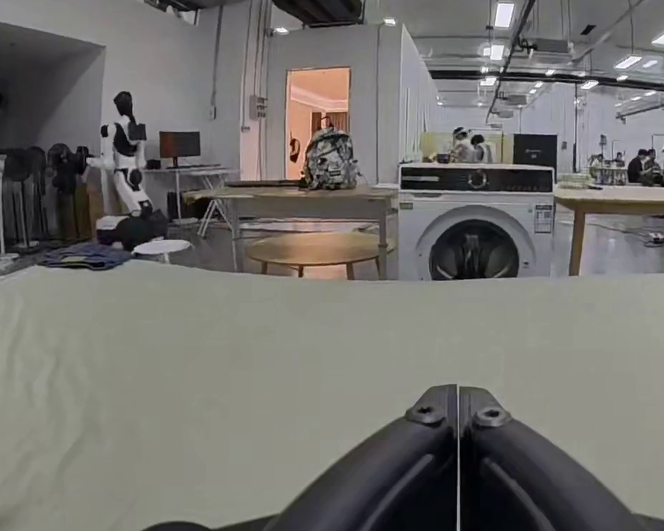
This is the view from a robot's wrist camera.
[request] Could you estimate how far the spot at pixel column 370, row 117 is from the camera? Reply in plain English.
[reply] 626 cm.
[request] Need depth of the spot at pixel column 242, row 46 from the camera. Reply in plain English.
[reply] Looks like 588 cm.
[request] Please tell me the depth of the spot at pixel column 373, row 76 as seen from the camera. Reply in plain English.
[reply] I'd estimate 609 cm.
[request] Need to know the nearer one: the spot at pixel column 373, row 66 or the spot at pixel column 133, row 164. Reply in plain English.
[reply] The spot at pixel column 133, row 164 is nearer the lens.
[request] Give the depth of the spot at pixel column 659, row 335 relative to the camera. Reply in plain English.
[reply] Looks like 55 cm.
